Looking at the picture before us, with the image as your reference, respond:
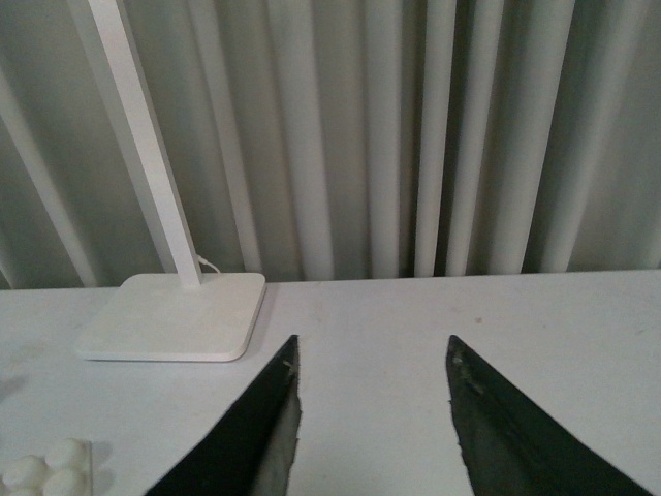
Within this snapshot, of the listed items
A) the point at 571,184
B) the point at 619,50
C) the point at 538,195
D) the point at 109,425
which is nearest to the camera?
the point at 109,425

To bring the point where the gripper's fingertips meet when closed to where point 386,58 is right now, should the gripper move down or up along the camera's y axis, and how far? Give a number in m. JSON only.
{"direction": "up", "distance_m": 0.236}

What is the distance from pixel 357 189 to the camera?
55.3 cm

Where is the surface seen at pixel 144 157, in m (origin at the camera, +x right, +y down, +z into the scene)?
(-0.200, -0.102, 0.439)

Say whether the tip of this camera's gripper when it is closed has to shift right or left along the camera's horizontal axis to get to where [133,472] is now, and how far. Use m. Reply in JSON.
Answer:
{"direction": "left", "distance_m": 0.178}

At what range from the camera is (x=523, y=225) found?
1.763 ft

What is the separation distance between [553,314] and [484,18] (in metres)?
0.34

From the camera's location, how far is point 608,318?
1.557ft

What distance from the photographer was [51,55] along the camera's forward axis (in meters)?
0.49

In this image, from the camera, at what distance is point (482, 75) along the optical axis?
44.9 centimetres

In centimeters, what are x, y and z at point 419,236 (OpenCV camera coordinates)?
(12.1, -2.3, 56.0)

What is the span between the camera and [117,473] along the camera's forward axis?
351 millimetres

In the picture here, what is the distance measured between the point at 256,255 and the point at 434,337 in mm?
275

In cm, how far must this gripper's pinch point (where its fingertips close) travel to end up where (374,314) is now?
42.0

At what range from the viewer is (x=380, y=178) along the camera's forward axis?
523mm

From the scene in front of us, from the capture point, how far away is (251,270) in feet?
2.00

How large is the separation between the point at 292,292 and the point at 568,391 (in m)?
0.34

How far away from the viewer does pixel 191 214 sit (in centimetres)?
58.8

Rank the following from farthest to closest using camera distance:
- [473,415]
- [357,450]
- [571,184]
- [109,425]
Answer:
1. [571,184]
2. [109,425]
3. [357,450]
4. [473,415]

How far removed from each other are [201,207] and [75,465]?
0.34 meters

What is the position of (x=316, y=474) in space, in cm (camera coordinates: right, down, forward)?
(-1.2, 18.3, 33.8)

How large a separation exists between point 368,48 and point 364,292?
11.79 inches

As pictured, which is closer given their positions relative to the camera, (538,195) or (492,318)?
(492,318)

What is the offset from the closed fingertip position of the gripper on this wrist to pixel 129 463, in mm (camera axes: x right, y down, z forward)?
(-185, 163, 258)

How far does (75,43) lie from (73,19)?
0.03m

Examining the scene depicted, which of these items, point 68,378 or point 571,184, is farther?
point 571,184
